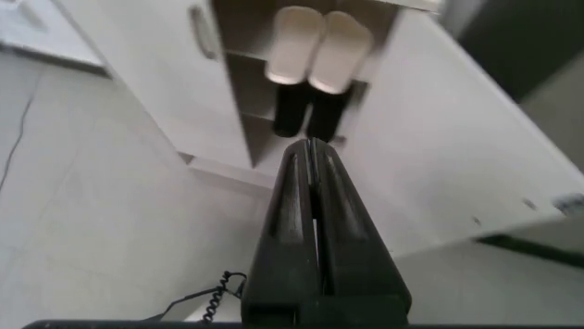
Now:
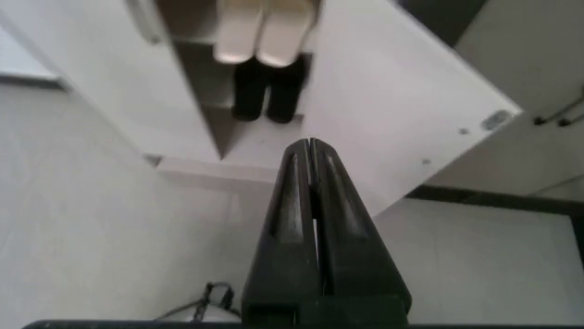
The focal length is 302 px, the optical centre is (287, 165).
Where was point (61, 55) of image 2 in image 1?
[120, 61]
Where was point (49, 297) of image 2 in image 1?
[74, 276]
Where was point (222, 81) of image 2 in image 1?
[266, 92]
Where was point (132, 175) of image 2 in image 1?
[164, 169]
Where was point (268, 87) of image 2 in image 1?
[310, 105]
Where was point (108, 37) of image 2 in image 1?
[167, 51]
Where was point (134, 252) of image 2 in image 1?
[157, 245]
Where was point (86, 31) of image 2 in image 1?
[147, 44]
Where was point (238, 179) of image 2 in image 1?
[266, 187]
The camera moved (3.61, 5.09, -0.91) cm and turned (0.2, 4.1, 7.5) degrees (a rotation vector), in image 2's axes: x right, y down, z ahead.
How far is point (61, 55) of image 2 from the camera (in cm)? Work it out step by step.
Match in image 1: (120, 61)
Lens distortion: small
With the camera's turn undone = (120, 61) rotated by (-0.2, -4.1, -7.5) degrees = (78, 83)
Disparity in y = 83 - 55 = 28 px
Pixels from centre = 83 - 165 = -82 px
Depth = (focal length × move down - pixels from centre × move ahead) / disparity = (302 × 5.09 - (-82) × (-0.91)) / 28 = (1537.18 - 74.62) / 28 = 1462.56 / 28 = 52.2 cm
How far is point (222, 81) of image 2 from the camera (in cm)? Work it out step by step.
Match in image 1: (266, 92)
Lens distortion: small
With the camera's turn undone = (266, 92) rotated by (-0.2, -4.1, -7.5) degrees = (235, 97)
Disparity in y = 97 - 81 = 16 px
Pixels from centre = 97 - 165 = -68 px
Depth = (focal length × move down - pixels from centre × move ahead) / disparity = (302 × 5.09 - (-68) × (-0.91)) / 16 = (1537.18 - 61.88) / 16 = 1475.3 / 16 = 92.2 cm
